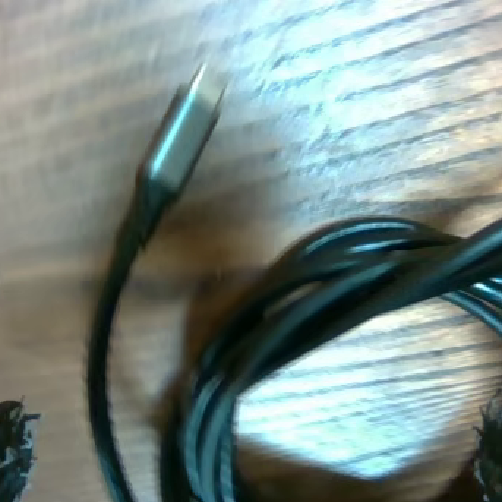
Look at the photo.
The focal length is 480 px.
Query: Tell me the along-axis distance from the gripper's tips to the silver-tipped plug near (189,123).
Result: 4.6 cm.
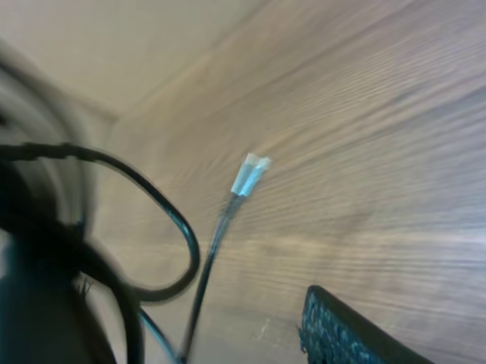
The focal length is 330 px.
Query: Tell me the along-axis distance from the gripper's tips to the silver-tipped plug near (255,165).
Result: 29.9 cm.
